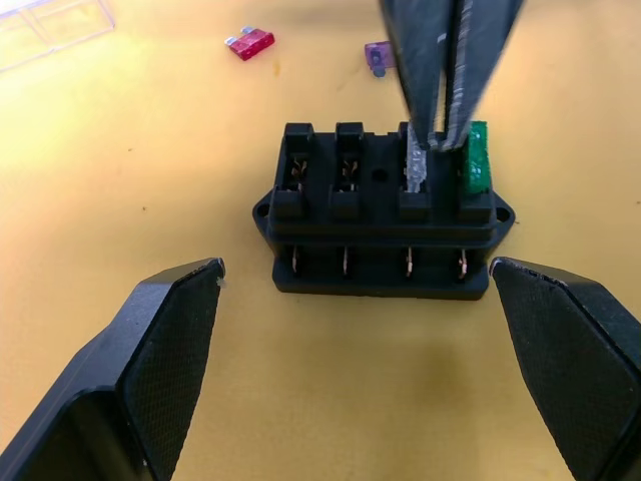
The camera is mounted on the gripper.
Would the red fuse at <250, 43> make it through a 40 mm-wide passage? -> Yes.
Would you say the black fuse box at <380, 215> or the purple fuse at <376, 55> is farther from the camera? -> Farther: the purple fuse
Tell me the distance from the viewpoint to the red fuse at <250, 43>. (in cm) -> Approximately 18.1 cm.
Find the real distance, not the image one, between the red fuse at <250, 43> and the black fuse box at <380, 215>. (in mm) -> The distance is about 124 mm.
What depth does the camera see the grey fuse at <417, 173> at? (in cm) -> 10.4 cm from the camera.
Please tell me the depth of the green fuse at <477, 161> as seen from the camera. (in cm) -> I'd say 9.9 cm.
